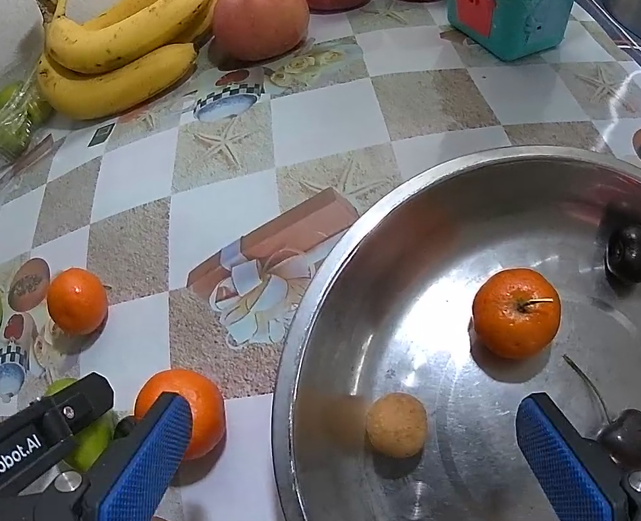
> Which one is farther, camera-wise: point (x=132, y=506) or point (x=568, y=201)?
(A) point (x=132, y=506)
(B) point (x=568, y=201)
B
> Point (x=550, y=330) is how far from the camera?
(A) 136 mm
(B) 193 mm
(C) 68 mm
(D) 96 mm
A
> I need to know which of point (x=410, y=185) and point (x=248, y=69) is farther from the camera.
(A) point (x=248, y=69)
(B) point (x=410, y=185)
A
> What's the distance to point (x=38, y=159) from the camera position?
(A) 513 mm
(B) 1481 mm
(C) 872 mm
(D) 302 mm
D
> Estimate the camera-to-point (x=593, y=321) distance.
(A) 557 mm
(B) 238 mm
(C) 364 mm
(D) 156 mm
D
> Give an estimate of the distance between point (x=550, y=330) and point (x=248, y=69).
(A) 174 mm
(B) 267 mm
B
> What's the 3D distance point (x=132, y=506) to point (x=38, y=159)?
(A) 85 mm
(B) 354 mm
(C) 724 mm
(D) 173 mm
B
